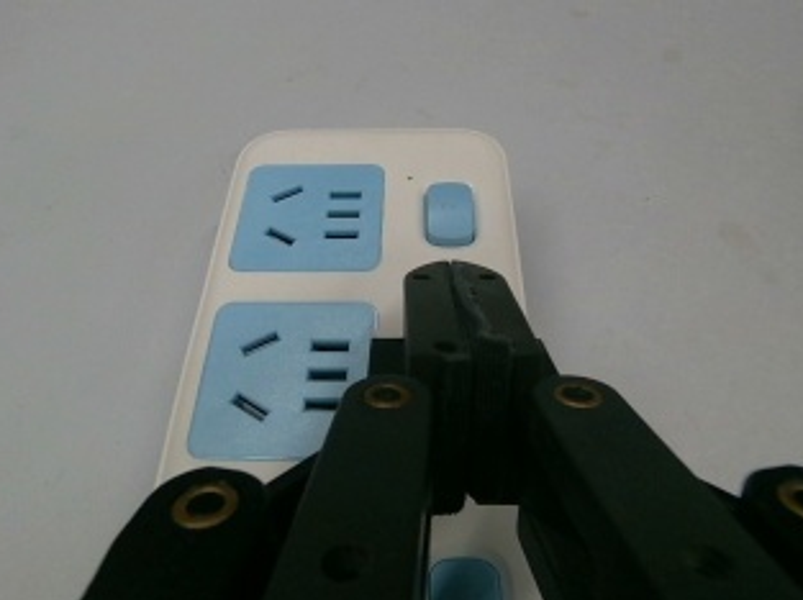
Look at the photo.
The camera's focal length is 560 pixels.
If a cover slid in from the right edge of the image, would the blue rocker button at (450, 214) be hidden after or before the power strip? before
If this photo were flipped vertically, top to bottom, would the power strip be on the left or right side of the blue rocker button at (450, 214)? left
